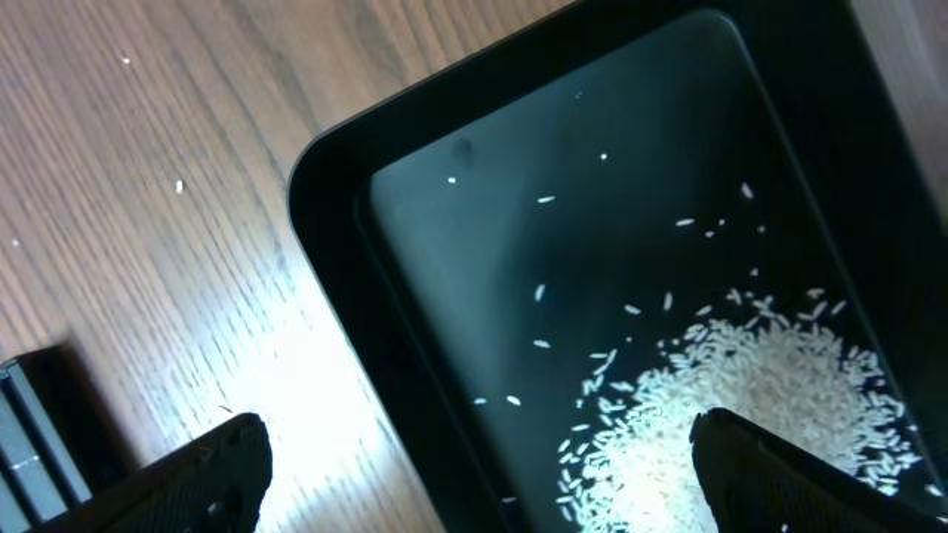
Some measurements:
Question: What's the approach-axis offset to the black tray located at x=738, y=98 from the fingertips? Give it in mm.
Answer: 121 millimetres.

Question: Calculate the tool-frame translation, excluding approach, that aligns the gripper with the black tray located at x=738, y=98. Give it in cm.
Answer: Right 10.0 centimetres, up 5.0 centimetres.

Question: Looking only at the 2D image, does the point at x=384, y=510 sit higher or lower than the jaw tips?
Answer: Lower.

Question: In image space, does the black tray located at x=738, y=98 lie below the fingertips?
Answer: No.

